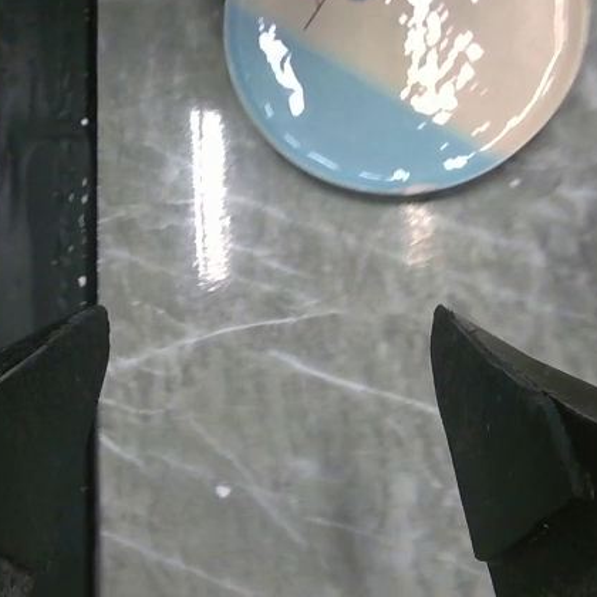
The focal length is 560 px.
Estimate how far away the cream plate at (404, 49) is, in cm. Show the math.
Real size ≈ 20.5 cm
Edges: (226, 54), (582, 54)
Size in the image = 582 − 226 = 356 px
Distance = focal length × real size ÷ size in the image = 560 × 20.5 ÷ 356 = 32.2 cm
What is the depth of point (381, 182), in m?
0.32
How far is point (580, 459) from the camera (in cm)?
7.2
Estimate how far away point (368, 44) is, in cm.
33.3
